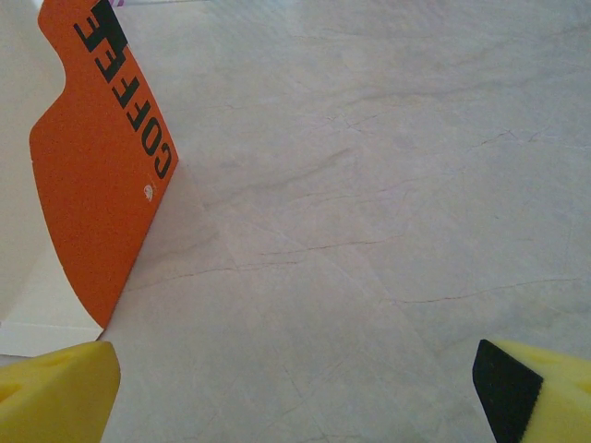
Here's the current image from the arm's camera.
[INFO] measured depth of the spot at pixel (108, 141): 6.3in
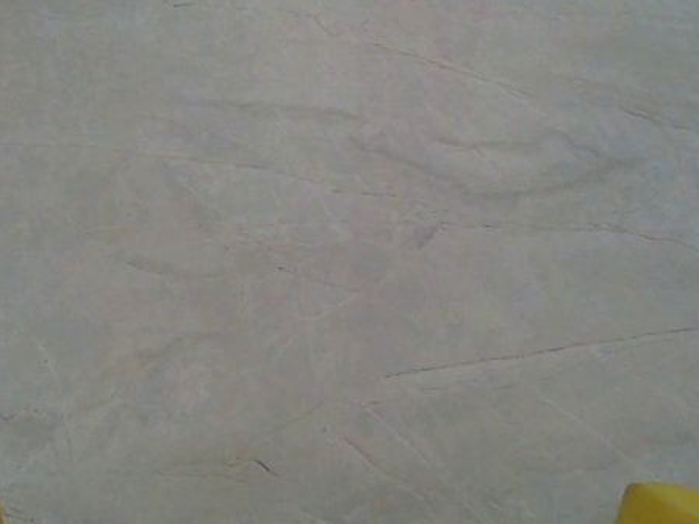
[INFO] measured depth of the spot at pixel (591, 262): 7.6in
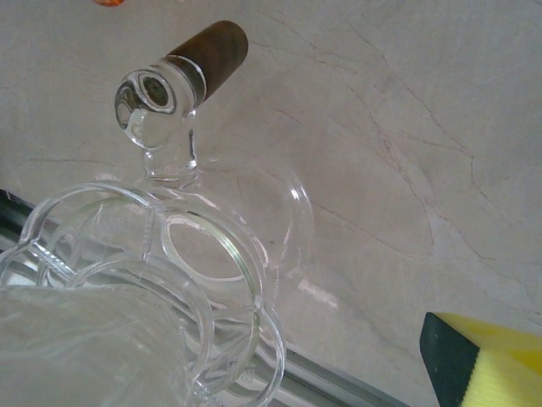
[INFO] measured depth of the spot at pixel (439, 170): 7.7in
